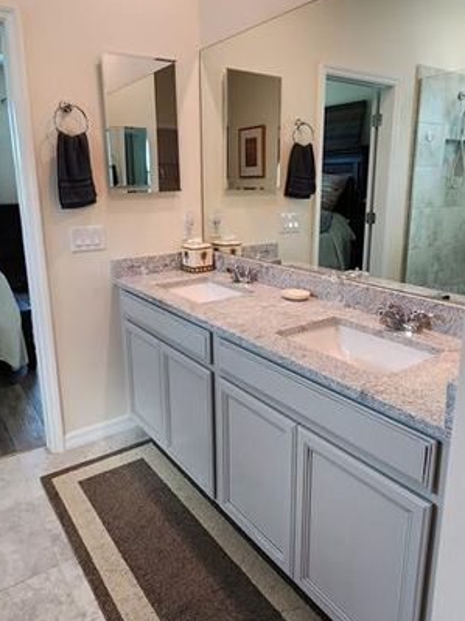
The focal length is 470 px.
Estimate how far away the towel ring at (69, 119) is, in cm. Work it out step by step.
Opposite edges: (54, 119), (88, 119)
True size ≈ 15.6 cm
Apparent size = 88 − 54 = 34 px
Depth = focal length × true size / apparent size = 470 × 15.6 / 34 = 215.6 cm
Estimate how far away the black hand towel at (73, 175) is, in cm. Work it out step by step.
Opposite edges: (70, 133), (78, 209)
True size ≈ 34.9 cm
Apparent size = √((78 − 70)² + (209 − 133)²) = 76 px
Depth = focal length × true size / apparent size = 470 × 34.9 / 76 = 215.8 cm
